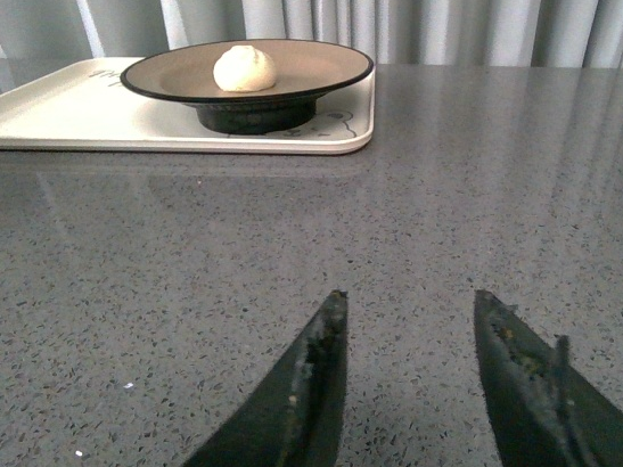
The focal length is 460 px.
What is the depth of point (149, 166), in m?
0.355
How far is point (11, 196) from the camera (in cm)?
31.6
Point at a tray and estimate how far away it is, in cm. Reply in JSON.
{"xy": [76, 107], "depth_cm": 46.8}
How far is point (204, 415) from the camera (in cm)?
17.0
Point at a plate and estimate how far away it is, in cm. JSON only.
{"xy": [312, 67], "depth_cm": 48.2}
